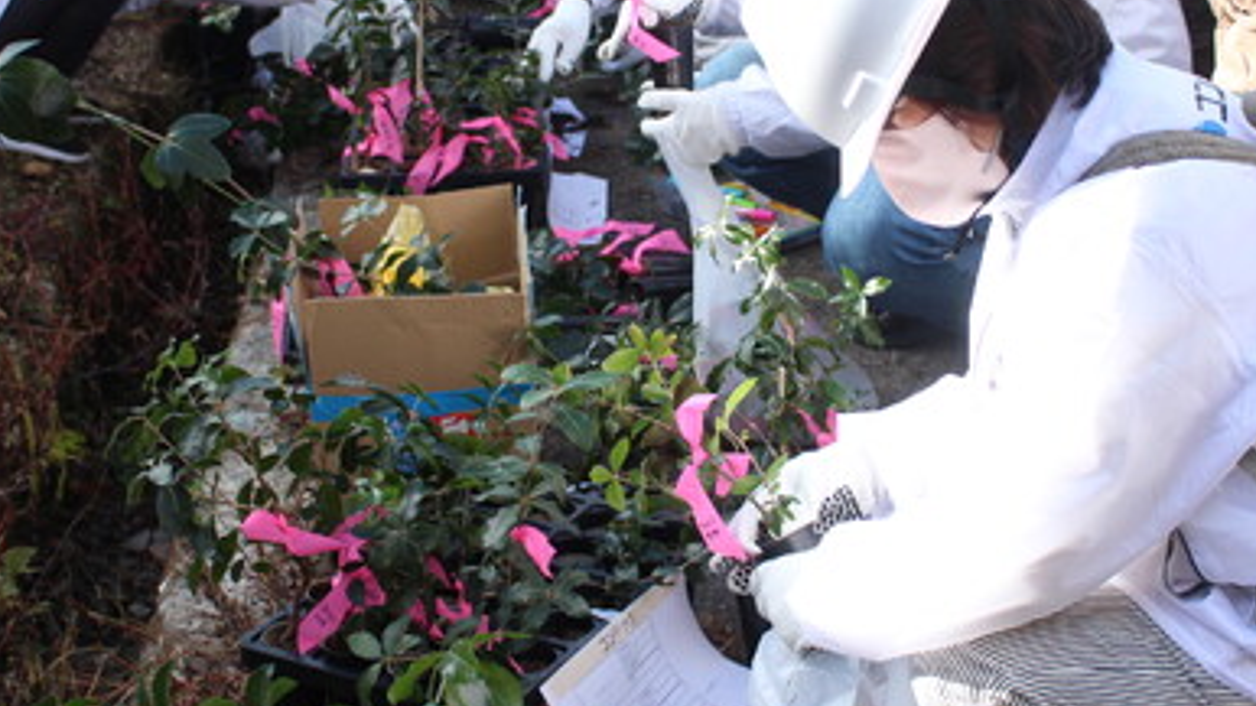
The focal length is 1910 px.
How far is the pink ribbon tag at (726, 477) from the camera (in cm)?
226.2
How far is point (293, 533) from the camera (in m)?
2.312
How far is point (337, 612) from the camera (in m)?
2.312
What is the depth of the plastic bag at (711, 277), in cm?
278.9
